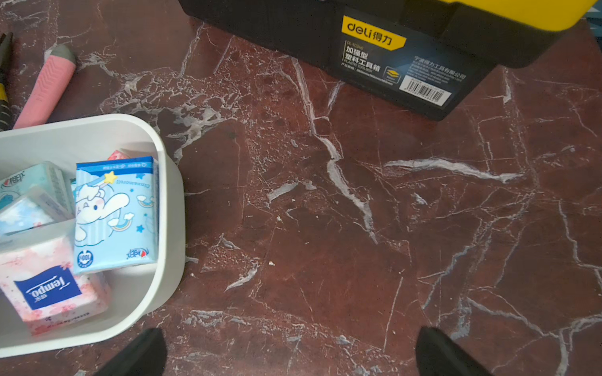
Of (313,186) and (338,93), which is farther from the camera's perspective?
(338,93)

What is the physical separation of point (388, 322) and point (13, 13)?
0.574 meters

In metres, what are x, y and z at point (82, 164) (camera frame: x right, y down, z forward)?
(-0.162, -0.016, 0.191)

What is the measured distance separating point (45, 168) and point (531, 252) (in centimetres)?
46.1

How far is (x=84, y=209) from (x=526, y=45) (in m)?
0.303

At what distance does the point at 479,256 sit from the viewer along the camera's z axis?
0.251 m

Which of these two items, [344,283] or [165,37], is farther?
[165,37]

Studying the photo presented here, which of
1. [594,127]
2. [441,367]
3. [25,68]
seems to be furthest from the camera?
[25,68]

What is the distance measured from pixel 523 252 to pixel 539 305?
42mm

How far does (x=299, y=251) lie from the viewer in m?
0.253

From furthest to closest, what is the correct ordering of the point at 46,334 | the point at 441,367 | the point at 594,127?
the point at 594,127, the point at 46,334, the point at 441,367

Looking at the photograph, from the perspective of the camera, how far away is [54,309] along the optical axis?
0.200m

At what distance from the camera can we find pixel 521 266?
248mm

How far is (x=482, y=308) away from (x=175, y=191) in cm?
28.3

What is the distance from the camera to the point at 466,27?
0.572 feet

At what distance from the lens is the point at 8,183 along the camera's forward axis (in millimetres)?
239

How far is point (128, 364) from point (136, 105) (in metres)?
0.297

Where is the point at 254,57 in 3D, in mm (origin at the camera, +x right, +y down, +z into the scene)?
(-56, -143, 315)

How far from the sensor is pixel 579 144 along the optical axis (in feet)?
0.918

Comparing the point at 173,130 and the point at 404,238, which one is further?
the point at 173,130

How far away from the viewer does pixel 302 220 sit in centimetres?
26.1

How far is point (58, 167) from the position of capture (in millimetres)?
264

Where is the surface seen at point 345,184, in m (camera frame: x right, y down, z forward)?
(0.043, -0.003, 0.270)
